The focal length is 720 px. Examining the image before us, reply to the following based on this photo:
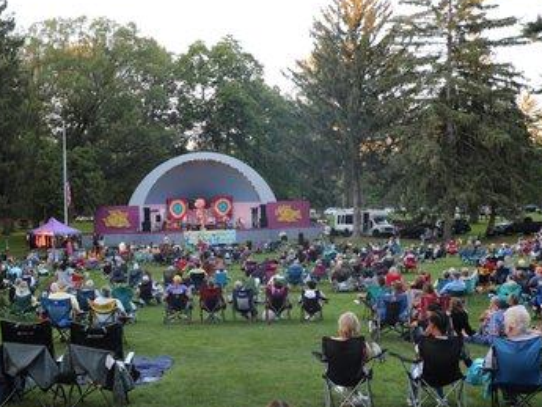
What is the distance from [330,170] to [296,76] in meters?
8.12

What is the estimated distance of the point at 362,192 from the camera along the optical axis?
53.5 metres

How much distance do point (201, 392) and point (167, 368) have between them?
147 centimetres

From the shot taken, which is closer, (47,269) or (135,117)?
(47,269)

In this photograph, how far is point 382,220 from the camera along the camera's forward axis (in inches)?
1905

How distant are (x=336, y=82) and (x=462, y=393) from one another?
42931 millimetres

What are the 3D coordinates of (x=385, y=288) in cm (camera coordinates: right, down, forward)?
(226, 169, 1461)

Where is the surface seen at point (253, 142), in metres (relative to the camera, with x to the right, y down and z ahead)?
(-1.39, -4.82, 57.12)

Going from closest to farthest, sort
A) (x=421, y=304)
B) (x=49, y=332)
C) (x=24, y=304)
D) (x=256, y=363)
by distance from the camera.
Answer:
(x=49, y=332), (x=256, y=363), (x=421, y=304), (x=24, y=304)

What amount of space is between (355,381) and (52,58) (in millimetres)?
47309

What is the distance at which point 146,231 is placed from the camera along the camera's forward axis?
134ft

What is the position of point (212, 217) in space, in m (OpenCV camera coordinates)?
(-3.63, 0.88, 44.85)

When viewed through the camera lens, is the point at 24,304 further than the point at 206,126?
No

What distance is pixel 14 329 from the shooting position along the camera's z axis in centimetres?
779

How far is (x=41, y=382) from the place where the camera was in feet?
22.8

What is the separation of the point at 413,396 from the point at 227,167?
39.7 m

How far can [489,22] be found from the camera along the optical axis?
39.2 meters

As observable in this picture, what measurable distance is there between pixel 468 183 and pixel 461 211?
3391 millimetres

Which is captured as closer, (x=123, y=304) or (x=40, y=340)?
(x=40, y=340)

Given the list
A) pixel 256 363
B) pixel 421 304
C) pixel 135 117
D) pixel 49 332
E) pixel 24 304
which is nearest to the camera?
pixel 49 332

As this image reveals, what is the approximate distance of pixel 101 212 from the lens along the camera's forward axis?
38716mm

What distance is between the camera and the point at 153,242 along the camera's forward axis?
3762 cm

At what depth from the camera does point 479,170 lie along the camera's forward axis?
3915 centimetres
